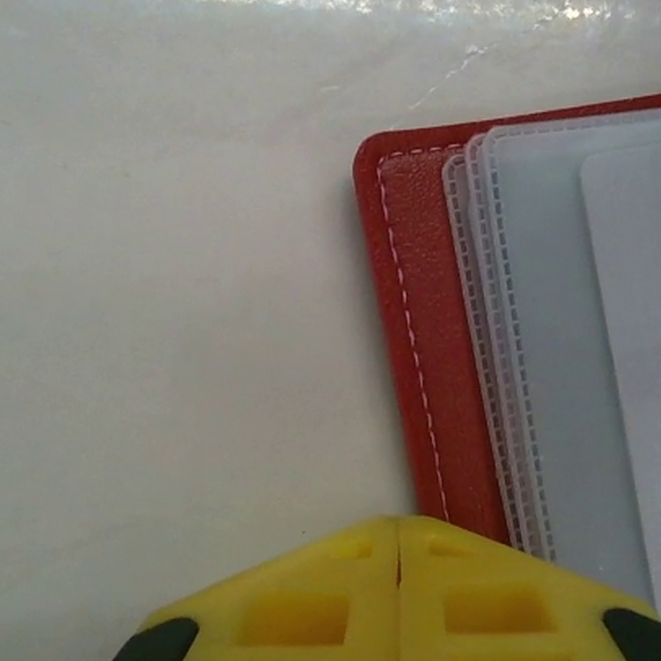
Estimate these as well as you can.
Query: Can you tell me how I should move the hand, sideways, vertically and forward or back, to get to the red wallet located at [398, 164] (meters)? Number only. Count right and down and forward as positive.
Result: -0.001, -0.050, +0.025
